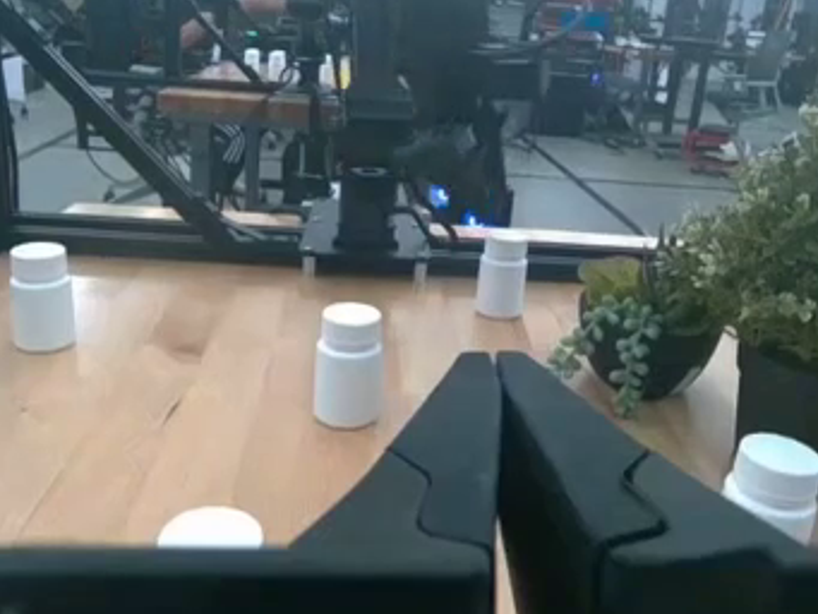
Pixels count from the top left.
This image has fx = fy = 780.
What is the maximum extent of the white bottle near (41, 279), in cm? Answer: ~7.5cm
